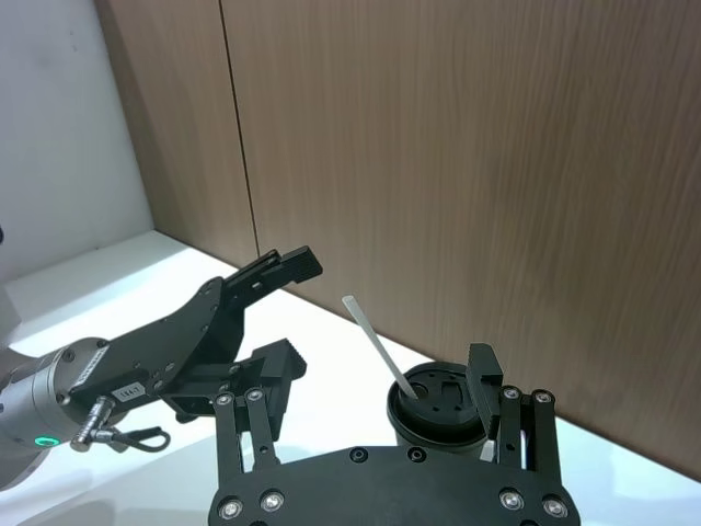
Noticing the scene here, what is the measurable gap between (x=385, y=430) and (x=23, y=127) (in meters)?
0.791

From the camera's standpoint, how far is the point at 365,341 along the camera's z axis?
0.587m

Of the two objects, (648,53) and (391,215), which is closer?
(648,53)

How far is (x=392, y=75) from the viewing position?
0.428 metres

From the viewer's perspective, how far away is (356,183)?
51.8 centimetres

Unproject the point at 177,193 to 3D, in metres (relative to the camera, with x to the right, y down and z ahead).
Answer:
(-0.338, -0.135, 0.831)

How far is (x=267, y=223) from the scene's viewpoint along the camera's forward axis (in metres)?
0.675

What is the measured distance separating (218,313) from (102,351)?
0.299 ft

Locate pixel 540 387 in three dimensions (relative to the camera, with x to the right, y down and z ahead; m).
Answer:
(0.205, 0.135, 0.466)

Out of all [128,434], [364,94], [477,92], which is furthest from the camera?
[364,94]

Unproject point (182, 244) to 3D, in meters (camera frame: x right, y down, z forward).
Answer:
(-0.354, -0.038, 0.893)

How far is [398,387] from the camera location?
369 mm

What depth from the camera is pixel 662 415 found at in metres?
0.390

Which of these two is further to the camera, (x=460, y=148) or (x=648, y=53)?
(x=460, y=148)

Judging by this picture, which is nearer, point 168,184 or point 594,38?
point 594,38

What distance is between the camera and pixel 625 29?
0.969 ft

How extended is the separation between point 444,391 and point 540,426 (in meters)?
0.225

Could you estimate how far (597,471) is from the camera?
0.398m

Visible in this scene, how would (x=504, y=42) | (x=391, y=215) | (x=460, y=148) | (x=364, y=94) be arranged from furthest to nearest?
(x=391, y=215) > (x=364, y=94) > (x=460, y=148) > (x=504, y=42)

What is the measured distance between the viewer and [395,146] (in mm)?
459

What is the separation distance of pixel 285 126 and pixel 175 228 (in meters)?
0.459

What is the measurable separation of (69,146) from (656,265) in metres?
0.930

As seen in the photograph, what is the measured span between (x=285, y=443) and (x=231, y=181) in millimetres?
425
